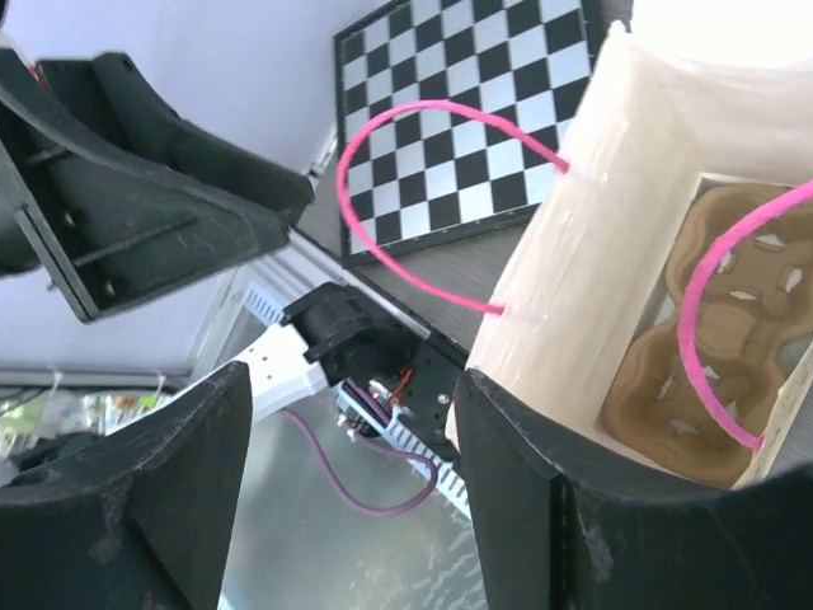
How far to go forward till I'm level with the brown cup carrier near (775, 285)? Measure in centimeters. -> around 18.2 cm
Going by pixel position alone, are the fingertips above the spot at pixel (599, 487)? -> yes
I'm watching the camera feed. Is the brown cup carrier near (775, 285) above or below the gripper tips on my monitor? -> above
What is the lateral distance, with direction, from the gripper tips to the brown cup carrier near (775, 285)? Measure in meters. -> right 0.300 m
